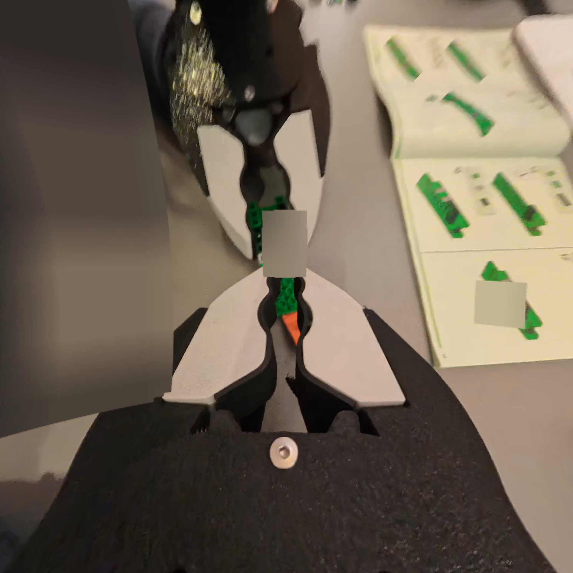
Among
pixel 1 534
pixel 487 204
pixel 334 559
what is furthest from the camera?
pixel 487 204

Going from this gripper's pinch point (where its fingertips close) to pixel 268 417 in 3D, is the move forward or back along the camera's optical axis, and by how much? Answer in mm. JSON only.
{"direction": "forward", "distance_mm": 30}

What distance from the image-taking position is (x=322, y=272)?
20.5cm

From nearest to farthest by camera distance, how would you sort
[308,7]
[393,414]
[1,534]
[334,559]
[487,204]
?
[334,559], [393,414], [1,534], [487,204], [308,7]

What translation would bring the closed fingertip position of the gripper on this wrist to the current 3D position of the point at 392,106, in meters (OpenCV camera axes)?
(0.105, -0.170, 0.095)

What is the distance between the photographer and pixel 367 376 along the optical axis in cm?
6.9

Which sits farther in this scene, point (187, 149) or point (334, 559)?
point (187, 149)

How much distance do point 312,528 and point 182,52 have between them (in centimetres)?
20.1

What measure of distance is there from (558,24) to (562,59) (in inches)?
2.56

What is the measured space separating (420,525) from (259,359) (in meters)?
0.049

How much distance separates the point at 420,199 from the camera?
0.227 m

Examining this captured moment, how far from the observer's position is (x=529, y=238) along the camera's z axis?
0.222 metres

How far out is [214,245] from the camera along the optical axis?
0.206 m

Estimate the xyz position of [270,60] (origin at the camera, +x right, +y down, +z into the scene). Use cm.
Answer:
(-0.9, -12.8, 13.7)

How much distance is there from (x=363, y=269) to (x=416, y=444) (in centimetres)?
16.5

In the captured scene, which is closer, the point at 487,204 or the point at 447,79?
the point at 487,204

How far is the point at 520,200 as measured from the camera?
23.2cm

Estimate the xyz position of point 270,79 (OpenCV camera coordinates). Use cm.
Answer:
(-0.9, -12.0, 14.0)

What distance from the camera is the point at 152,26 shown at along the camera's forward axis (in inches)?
6.80

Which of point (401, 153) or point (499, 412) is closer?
point (499, 412)

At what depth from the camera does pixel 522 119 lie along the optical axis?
0.777ft

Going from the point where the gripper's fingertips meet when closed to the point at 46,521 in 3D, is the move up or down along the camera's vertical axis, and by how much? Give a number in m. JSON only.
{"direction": "down", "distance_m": 0.052}

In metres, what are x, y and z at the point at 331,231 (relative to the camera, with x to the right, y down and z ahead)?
(0.041, -0.049, 0.215)

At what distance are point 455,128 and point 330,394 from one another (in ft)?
0.951

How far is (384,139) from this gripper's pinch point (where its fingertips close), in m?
0.201

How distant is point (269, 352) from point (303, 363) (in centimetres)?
1.2

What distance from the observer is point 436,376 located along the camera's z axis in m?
0.070
